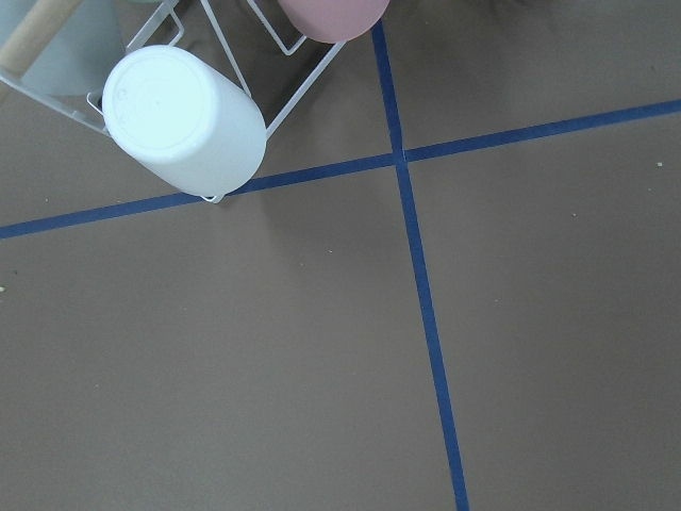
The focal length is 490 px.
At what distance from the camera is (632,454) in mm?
390

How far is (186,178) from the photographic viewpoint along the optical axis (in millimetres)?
271

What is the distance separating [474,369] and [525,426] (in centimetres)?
6.0

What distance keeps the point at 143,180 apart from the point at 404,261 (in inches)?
8.82

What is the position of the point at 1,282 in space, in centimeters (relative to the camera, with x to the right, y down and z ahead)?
(-28.5, 2.0, 41.4)

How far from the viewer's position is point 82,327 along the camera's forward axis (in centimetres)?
41.1

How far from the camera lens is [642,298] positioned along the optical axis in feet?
1.27

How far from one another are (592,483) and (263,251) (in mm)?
322

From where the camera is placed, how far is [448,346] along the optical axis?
0.40 meters

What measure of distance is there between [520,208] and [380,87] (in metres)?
0.15

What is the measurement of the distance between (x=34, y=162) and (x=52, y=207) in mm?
40

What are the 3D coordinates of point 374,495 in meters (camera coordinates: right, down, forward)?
(0.027, 0.192, 0.401)

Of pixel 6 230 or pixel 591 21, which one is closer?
pixel 591 21

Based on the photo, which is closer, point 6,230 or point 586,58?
point 586,58

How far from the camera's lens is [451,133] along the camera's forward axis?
39.4 cm

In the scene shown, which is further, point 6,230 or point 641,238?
point 6,230

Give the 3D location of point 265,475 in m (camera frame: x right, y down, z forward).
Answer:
(-0.062, 0.178, 0.405)

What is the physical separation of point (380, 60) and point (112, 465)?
39.9 centimetres

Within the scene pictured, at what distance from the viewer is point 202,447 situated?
407 millimetres

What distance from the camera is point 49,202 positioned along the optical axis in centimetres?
41.1

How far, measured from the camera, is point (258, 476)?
406 mm
